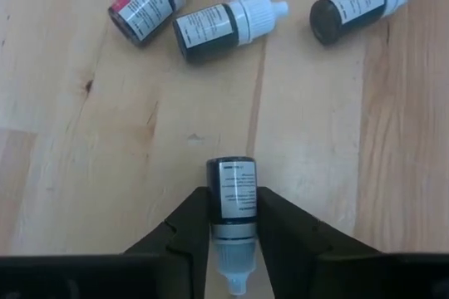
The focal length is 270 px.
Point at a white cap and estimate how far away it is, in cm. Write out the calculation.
Location: (235, 253)
Edge pixels: (218, 269), (254, 266)
Size in the image = √((254 − 218)² + (269 − 266)²) = 36 px
True size ≈ 1.3 cm
Distance = focal length × true size / size in the image = 270 × 1.3 / 36 = 9.8 cm
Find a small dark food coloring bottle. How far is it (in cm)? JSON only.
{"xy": [140, 17], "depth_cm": 10.8}
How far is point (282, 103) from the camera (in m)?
0.117
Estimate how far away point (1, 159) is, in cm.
11.9
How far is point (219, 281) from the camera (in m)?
0.107
